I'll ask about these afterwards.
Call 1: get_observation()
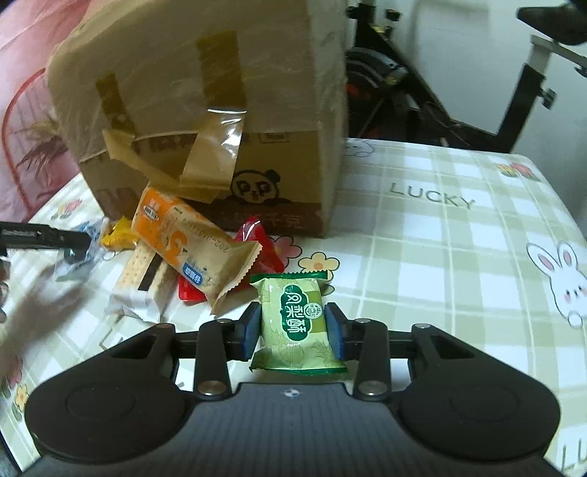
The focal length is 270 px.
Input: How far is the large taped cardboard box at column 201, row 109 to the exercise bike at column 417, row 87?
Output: roughly 79.9 cm
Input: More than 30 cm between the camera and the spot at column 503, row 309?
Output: no
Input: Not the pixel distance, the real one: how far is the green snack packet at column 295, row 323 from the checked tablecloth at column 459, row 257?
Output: roughly 15.0 cm
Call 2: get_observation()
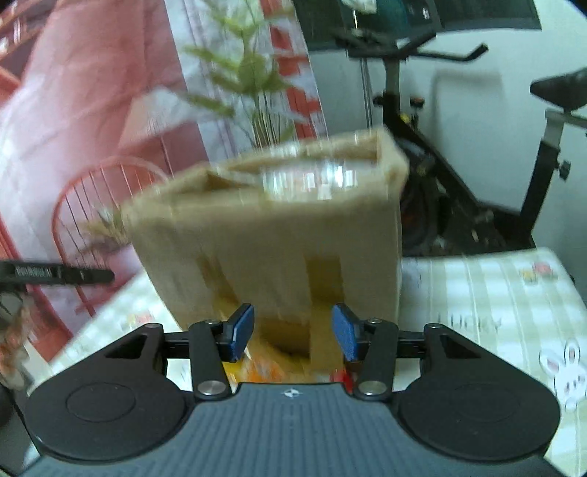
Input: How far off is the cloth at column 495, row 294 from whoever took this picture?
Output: roughly 31.0 cm
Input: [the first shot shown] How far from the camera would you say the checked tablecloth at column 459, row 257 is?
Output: roughly 19.1 cm
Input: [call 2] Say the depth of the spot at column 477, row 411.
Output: roughly 4.0 cm
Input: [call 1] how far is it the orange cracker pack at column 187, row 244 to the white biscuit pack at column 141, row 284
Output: roughly 5.5 cm
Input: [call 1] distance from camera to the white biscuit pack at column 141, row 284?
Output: roughly 19.0 cm
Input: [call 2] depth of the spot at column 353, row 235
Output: roughly 18.9 cm
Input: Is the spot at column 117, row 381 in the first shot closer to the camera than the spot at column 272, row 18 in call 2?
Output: yes
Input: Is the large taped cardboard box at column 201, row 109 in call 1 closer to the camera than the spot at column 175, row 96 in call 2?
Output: yes
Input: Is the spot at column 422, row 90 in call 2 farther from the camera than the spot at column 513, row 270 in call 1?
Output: yes
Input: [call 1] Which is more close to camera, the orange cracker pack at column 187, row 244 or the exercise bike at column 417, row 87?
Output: the orange cracker pack
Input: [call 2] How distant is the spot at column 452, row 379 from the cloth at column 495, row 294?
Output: roughly 36.6 cm
